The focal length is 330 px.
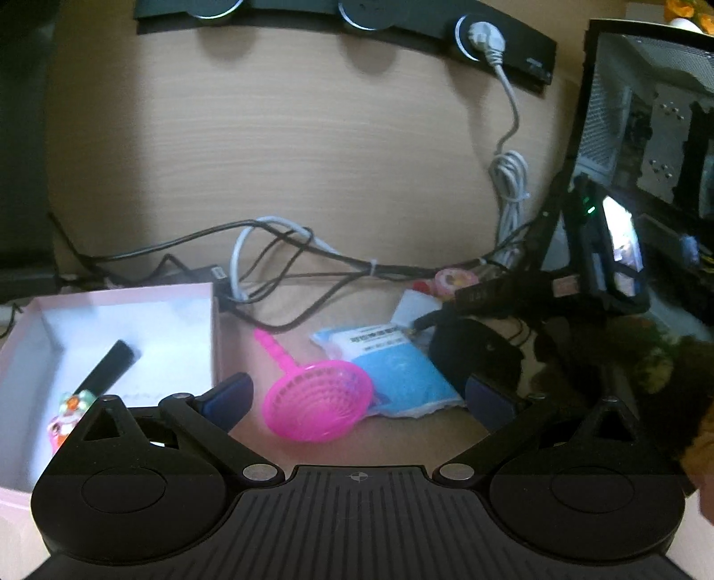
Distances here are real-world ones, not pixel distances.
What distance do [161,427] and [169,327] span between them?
8.41 inches

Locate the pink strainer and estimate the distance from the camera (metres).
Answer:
(318, 402), 0.233 metres

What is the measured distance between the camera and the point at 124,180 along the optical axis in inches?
10.82

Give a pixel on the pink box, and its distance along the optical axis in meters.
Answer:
[134,299], 0.239 meters

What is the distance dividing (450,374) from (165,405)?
0.223 m

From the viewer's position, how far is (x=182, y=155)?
286 millimetres

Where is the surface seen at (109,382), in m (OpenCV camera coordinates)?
(-0.211, 0.077, 0.215)

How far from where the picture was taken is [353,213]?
378mm

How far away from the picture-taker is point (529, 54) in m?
0.292

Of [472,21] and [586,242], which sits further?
[472,21]

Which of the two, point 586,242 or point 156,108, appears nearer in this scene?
point 586,242

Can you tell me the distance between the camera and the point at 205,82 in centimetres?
25.4

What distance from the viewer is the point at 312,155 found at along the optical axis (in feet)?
1.081

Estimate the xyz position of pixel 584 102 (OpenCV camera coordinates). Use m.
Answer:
(0.263, -0.220, 0.273)

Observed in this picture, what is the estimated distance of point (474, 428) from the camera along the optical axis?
0.252 m

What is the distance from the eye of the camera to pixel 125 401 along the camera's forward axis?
0.697 feet

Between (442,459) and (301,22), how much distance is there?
412 millimetres

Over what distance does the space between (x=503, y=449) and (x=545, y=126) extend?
46.8 centimetres

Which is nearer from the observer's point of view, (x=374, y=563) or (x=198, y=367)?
(x=374, y=563)
